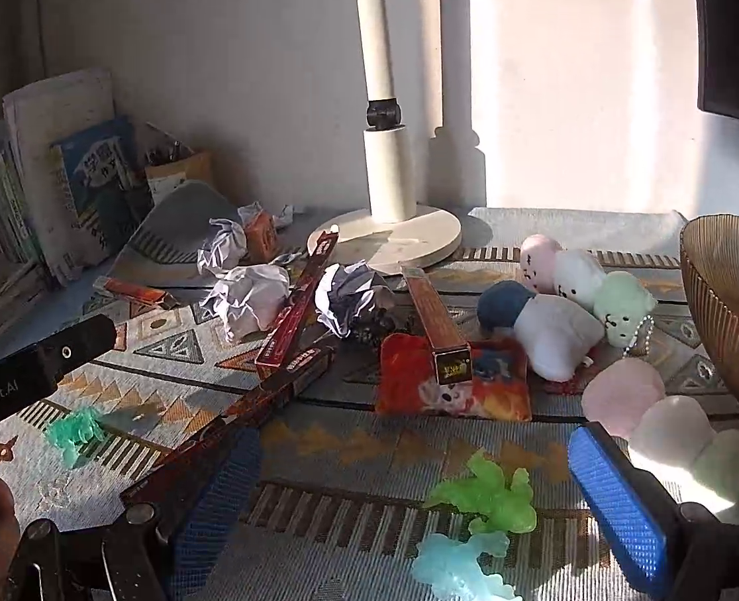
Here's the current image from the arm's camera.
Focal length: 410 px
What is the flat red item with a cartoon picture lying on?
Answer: It is lying on the patterned cloth that covers the table.
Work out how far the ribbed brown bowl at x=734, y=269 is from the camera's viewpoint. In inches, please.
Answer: The camera is 9.1 inches from the ribbed brown bowl at x=734, y=269.
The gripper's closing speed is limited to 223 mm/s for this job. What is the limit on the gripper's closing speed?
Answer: 223 mm/s
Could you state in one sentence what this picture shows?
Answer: The picture shows a robotic gripper facing a cluttered tabletop with toys, boxes and crumpled paper.
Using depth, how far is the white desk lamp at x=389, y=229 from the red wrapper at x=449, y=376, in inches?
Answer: About 9.9 inches.
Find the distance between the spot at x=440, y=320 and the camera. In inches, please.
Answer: Depth: 8.7 inches.
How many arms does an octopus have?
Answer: An octopus has eight arms.
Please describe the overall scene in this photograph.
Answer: A table covered with a patterned cloth holds crumpled paper, long narrow boxes, soft plush toys and small translucent green and blue figures. A white stand rises from a round base toward the back, and books lean at the left. Two blue gripper pads extend into the view from the bottom, and strong sunlight falls across the wall.
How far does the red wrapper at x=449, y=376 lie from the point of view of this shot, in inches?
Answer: It's 7.4 inches away.
